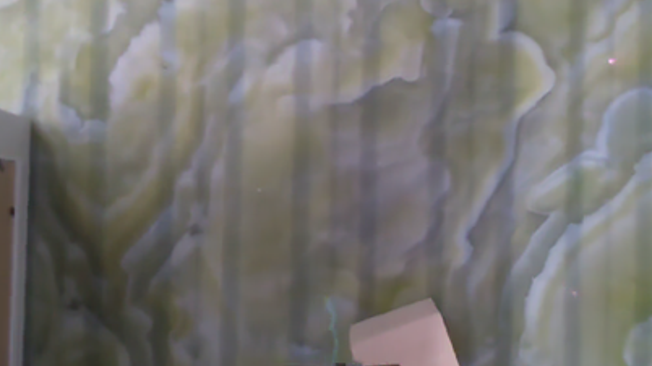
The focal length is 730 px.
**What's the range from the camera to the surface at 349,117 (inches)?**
16.9 in

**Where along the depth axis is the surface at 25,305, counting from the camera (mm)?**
440 mm

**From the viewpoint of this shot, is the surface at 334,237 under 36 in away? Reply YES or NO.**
YES

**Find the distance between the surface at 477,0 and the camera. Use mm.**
423 mm

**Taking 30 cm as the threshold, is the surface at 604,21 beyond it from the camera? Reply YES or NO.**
YES

